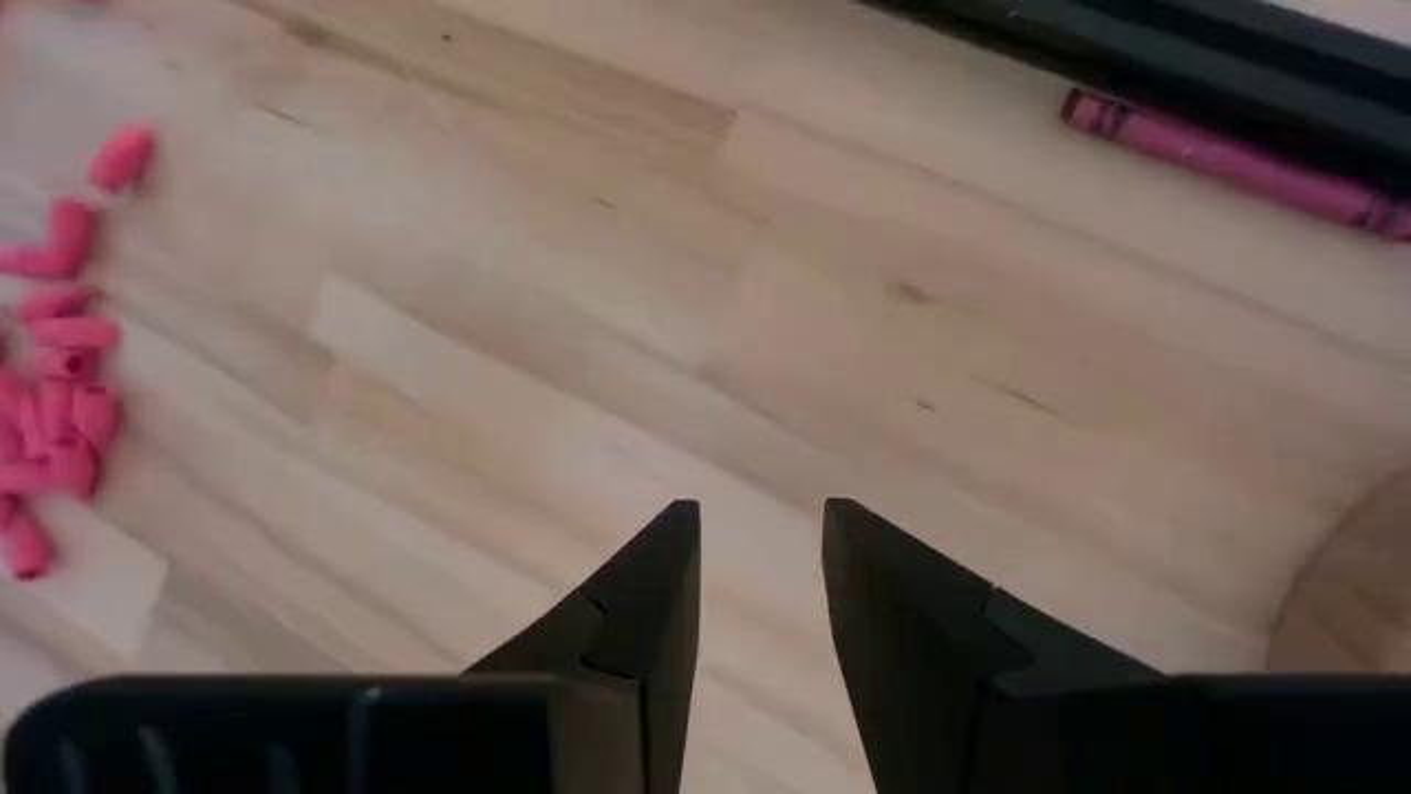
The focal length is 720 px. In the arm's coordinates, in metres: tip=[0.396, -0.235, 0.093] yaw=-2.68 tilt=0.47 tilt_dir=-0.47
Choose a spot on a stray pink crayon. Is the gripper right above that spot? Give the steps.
Stray pink crayon: at (1330, 197)
Spot straight below the gripper: (833, 475)
Error right in the image ≈ 0.111 m
Error up in the image ≈ 0.066 m
Image right, in the arm's axes = (cos(yaw), sin(yaw)) = (cos(-2.68), sin(-2.68)) = (-0.895, -0.445)
Image up, in the arm's axes = (-sin(yaw), cos(yaw)) = (0.445, -0.895)
Move = error right * image right + error up * image up = 0.111 * (-0.895, -0.445) + 0.066 * (0.445, -0.895) = (-0.070, -0.108) m
Goal = tip + move = (0.396, -0.235) + (-0.070, -0.108) = (0.326, -0.343) m
Distance to move = sqrt((-0.070)^2 + (-0.108)^2) = 0.129 m
Lined up (within 0.02 m)? 0.129 >= 0.02, so no
